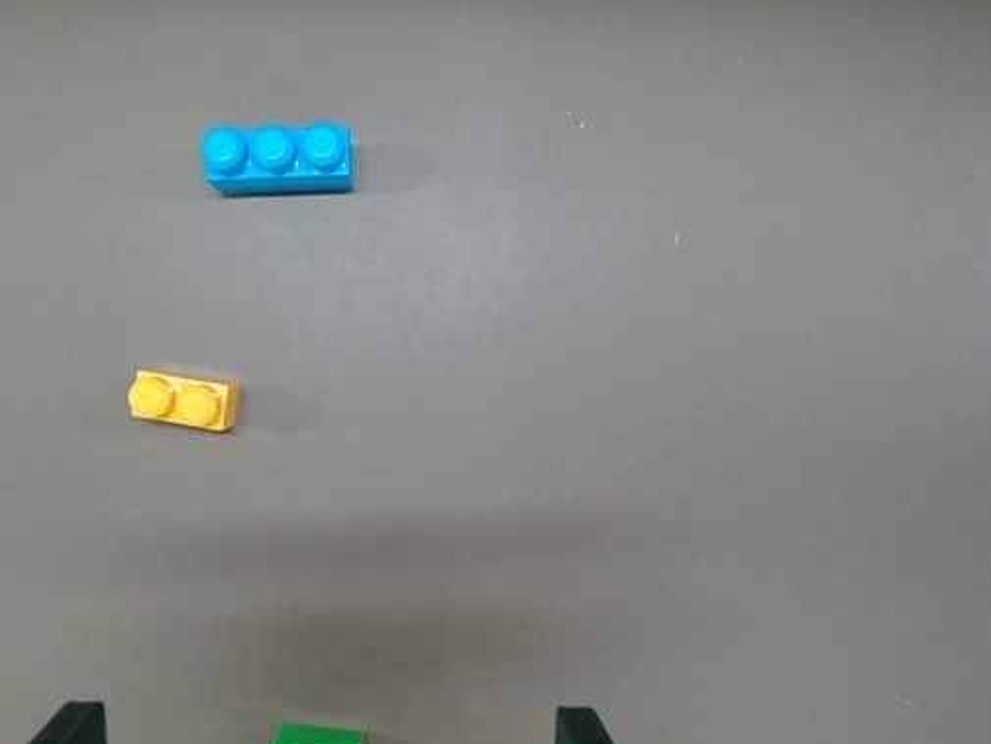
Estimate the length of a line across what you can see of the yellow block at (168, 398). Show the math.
True size ≈ 6.9 cm
Edge pixels: (130, 392), (235, 409)
Size in the image = √((235 − 130)² + (409 − 392)²) = 106 px
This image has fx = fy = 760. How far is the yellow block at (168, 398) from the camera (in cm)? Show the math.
Distance from the camera = focal length × true size ÷ size in the image = 760 × 6.9 ÷ 106 = 49.5 cm
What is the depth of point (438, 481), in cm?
54.6
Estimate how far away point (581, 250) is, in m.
0.53
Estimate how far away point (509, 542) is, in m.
0.55
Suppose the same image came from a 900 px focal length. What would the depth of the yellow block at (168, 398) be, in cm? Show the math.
Distance from the camera = focal length × true size ÷ size in the image = 900 × 6.9 ÷ 106 = 58.6 cm
